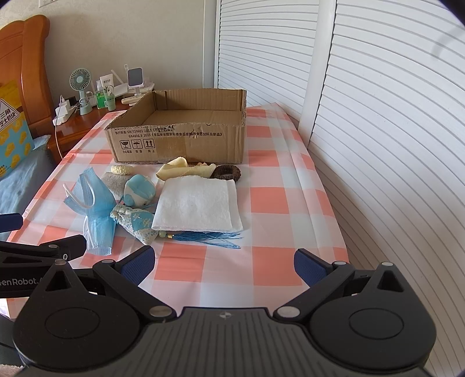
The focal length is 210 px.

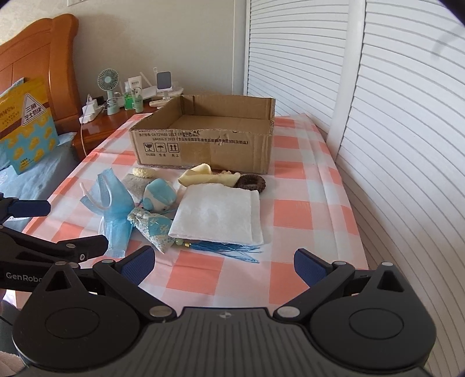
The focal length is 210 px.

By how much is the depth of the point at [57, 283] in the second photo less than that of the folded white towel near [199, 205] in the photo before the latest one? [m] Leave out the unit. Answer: 0.227
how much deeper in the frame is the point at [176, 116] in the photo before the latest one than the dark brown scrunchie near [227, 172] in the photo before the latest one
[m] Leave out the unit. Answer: 0.154
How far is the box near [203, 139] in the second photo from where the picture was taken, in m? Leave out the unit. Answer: 0.343
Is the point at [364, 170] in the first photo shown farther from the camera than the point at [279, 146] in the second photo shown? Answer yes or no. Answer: No
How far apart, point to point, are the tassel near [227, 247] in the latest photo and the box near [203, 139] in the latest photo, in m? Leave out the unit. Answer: 0.180
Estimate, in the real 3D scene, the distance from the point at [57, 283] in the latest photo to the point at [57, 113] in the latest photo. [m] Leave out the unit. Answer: 1.055
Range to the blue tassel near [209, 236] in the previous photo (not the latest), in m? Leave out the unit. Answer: 0.276
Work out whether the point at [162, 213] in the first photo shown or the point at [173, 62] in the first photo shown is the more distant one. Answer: point at [173, 62] in the first photo shown
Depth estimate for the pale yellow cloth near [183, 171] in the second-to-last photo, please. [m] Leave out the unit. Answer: 0.332
